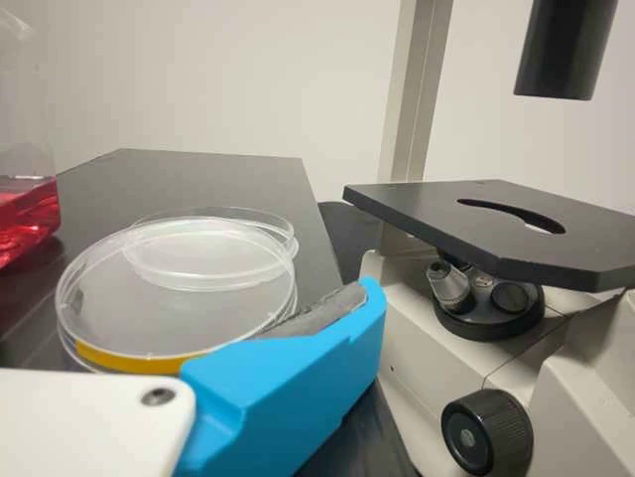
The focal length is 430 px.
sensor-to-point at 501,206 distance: 13.1 in
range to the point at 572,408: 8.8 in
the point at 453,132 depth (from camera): 40.8 in
